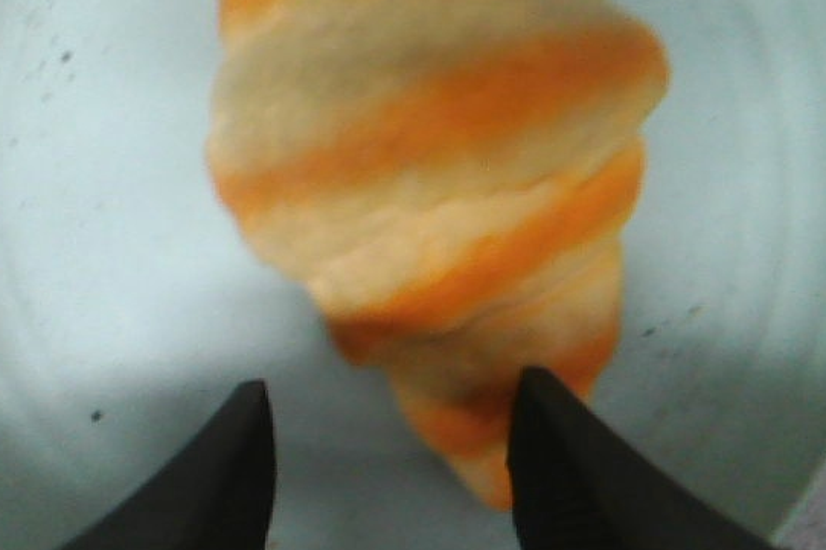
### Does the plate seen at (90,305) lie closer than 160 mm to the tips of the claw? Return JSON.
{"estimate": true}

